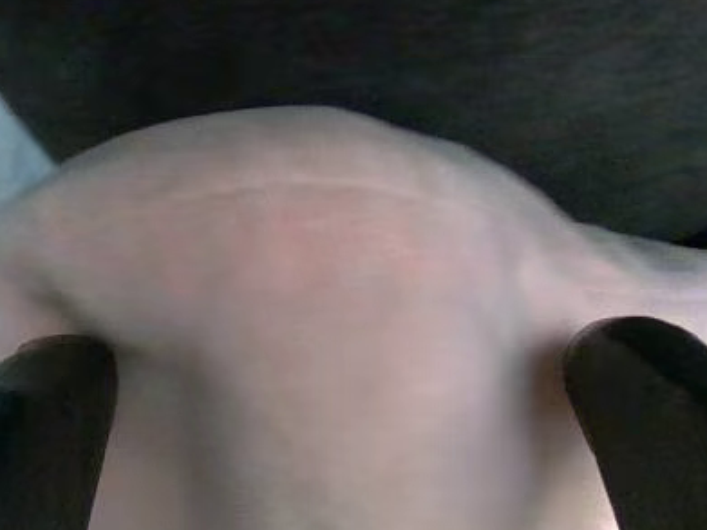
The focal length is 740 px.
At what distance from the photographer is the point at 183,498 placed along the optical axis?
97mm

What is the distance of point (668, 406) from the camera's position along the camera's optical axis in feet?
0.266

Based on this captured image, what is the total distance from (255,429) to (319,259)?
0.023 meters

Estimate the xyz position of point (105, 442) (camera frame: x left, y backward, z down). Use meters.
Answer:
(0.033, -0.095, 0.024)

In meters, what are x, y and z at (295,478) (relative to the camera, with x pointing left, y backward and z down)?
(0.007, -0.090, 0.027)

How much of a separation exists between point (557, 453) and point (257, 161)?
0.057m

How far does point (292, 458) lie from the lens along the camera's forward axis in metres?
0.090

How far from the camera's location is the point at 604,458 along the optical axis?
9.1cm

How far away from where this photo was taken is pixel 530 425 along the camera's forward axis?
0.100 metres

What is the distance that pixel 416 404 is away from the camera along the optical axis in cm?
9.0

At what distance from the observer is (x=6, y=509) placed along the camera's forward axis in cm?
6.3

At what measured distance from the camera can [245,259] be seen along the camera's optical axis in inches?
3.43

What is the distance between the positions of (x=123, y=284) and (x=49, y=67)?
4.5cm

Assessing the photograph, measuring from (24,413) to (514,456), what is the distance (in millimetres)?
62

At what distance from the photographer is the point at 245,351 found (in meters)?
0.088

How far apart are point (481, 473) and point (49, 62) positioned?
8.8 cm

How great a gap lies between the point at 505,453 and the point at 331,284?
0.109 ft

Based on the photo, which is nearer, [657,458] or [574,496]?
[657,458]

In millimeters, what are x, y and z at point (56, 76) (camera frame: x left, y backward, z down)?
(48, -117, -30)
